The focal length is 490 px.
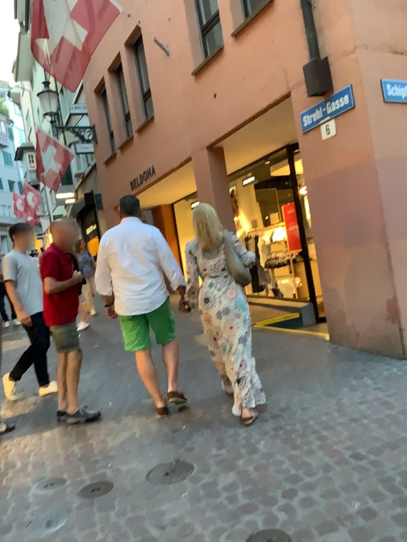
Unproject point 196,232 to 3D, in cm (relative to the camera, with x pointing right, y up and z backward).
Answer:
(-5, 30, -382)

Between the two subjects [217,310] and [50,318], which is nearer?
[217,310]

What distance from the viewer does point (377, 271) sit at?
4538mm

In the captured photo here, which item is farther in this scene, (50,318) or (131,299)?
(50,318)

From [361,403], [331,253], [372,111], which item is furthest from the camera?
[331,253]

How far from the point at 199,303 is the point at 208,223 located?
63cm

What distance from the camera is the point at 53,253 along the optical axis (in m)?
4.16

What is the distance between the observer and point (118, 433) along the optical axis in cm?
369

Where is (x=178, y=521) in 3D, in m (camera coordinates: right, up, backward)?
(-0.12, -1.22, -2.40)

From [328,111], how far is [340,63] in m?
0.47

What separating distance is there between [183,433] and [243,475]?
2.73 ft

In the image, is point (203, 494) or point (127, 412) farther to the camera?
point (127, 412)

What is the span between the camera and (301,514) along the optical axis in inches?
90.8

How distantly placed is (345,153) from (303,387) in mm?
2210

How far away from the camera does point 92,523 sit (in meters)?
2.49

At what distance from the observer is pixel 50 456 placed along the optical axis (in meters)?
3.42

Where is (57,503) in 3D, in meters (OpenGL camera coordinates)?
(-0.82, -1.31, -2.76)

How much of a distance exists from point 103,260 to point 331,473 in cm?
226

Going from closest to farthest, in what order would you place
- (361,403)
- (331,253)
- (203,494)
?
(203,494)
(361,403)
(331,253)

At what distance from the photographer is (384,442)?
2.91 metres

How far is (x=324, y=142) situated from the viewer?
15.6ft

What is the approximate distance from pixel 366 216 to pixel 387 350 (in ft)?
4.16

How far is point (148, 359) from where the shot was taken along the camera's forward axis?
3.97m
